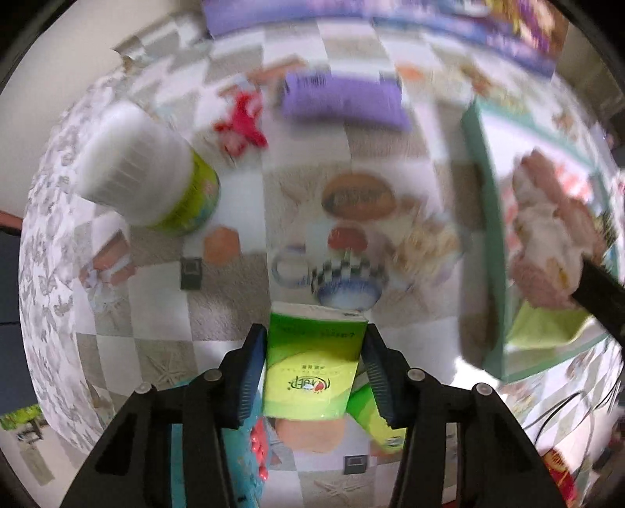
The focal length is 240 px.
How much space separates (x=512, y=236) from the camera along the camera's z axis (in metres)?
0.14

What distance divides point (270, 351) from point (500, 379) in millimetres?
162

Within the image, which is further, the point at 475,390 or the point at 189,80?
the point at 189,80

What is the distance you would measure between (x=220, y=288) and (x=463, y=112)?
0.27m

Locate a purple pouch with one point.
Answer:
(344,98)

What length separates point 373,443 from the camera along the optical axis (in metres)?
0.15

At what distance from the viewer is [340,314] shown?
0.363 ft

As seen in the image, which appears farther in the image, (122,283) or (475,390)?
(122,283)

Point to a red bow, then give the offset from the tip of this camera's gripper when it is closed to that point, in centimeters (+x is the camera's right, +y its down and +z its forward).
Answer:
[240, 125], offset (-5.2, -13.9, 1.8)

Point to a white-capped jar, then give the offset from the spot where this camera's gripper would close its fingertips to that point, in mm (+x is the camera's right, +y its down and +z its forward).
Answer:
(149, 172), offset (-74, -78, -46)

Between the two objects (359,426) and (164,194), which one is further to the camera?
(359,426)

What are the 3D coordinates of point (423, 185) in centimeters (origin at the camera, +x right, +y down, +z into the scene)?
(8.5, -6.3, 16.1)

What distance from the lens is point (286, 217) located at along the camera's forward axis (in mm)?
164

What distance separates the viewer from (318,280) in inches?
6.31

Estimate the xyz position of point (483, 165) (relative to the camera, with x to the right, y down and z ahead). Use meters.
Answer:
(0.136, -0.081, 0.140)

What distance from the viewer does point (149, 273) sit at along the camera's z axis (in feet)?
0.55

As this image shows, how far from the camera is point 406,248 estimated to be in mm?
158

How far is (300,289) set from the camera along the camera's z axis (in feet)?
0.53

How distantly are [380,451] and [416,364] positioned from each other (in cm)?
8.2

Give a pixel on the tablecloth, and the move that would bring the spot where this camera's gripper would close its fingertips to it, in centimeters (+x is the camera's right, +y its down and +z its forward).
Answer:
(164,313), offset (-11.8, 0.1, 3.4)

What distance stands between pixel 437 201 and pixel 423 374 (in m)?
0.13
